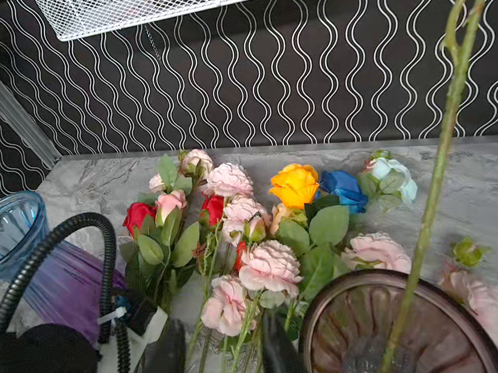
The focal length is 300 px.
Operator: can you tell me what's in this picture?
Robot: a bunch of colorful fake-looking roses lies on a gray marbled surface, with a brownish round glass piece at the lower right and a black bendy tube on the left.
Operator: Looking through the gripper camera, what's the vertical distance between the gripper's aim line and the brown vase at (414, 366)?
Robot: 10.6 centimeters down
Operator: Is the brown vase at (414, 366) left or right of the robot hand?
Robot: right
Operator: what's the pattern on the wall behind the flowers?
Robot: white wavy lines on black
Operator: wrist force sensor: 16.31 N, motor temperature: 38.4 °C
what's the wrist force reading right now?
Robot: 16.31 N
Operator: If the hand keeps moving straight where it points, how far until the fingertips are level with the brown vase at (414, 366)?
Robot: 5.2 centimeters
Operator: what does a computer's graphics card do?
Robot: it handles the work of drawing images and video for the screen.
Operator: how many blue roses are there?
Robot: just one
